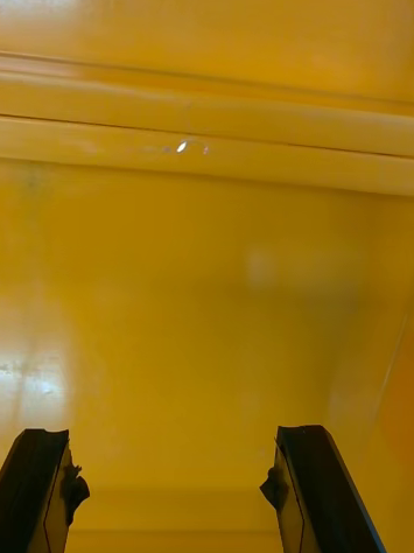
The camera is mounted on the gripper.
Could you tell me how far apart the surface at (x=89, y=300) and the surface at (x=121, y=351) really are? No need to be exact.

4 cm

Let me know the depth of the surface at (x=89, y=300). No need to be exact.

26 cm

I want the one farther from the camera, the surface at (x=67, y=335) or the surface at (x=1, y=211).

the surface at (x=67, y=335)

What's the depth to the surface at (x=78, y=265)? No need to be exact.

25 cm

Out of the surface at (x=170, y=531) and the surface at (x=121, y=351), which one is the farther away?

the surface at (x=170, y=531)

